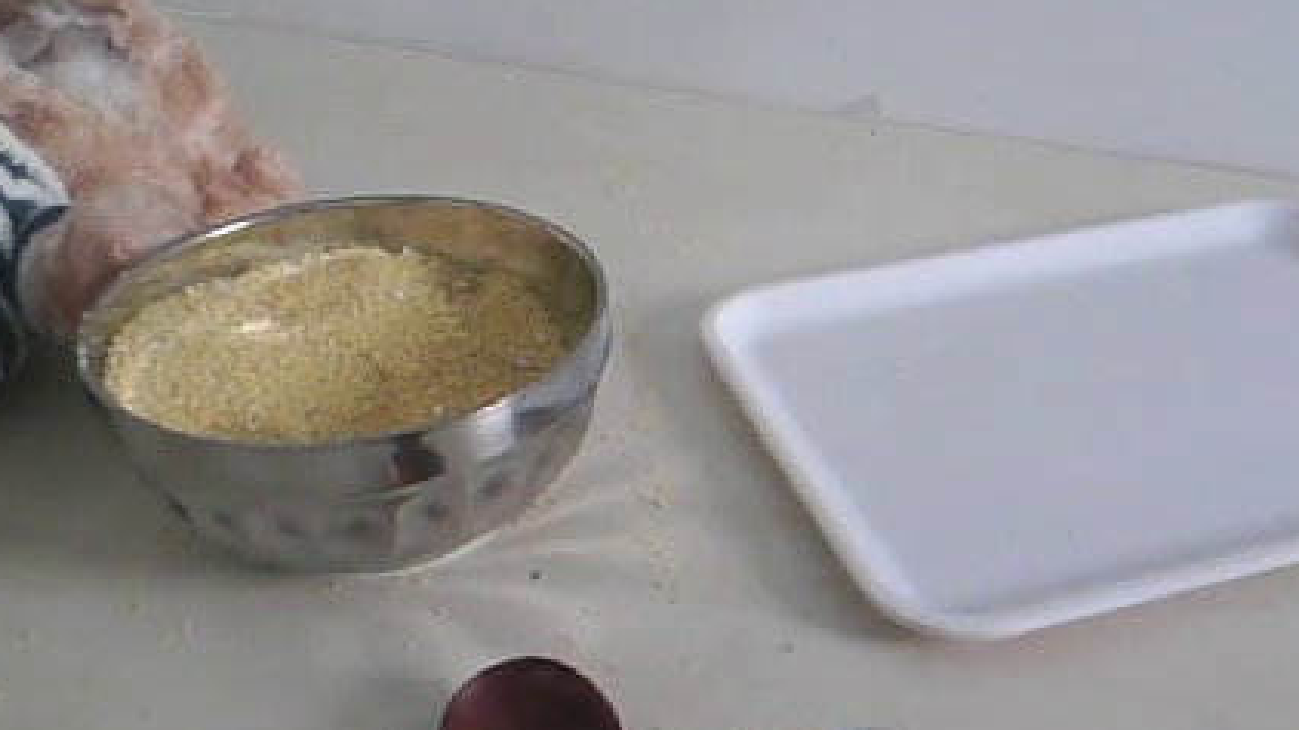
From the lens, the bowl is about 37.4 centimeters away.
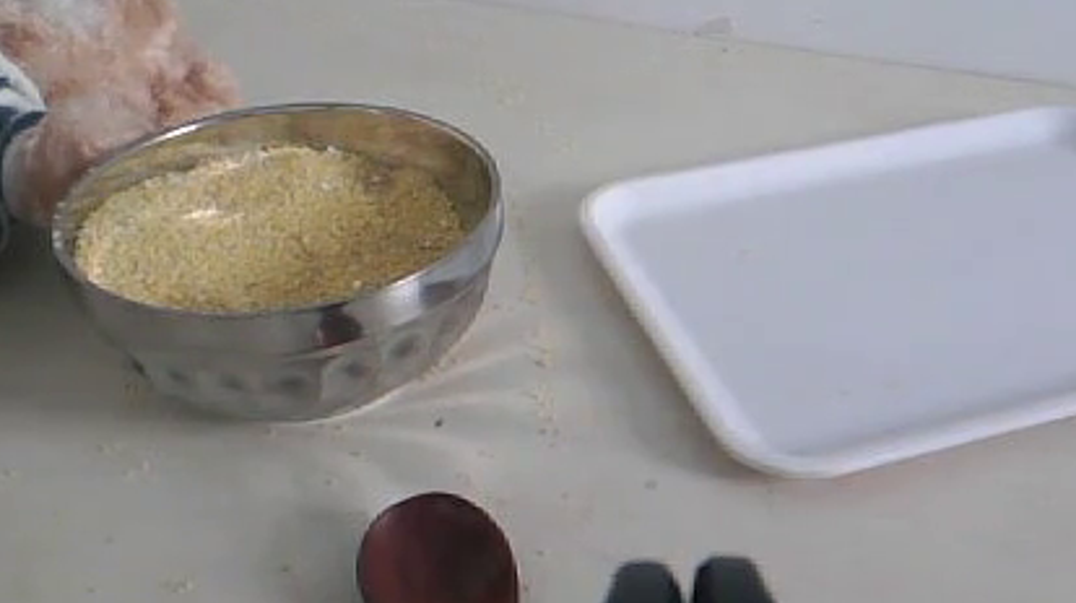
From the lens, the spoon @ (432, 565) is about 36.0 centimeters away.
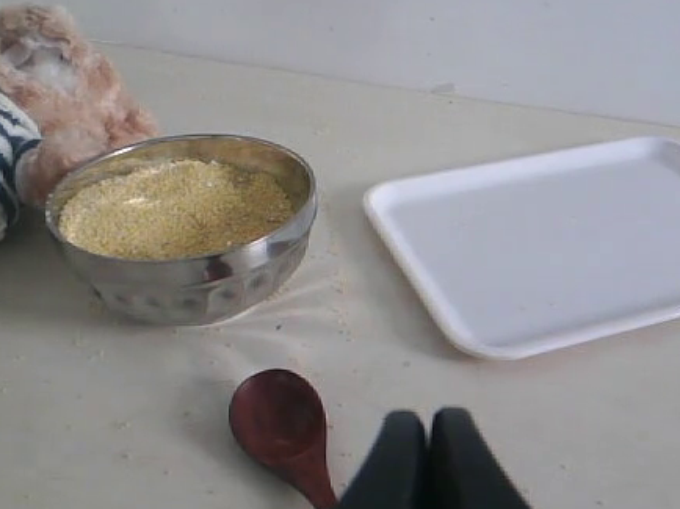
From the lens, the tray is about 48.5 centimeters away.
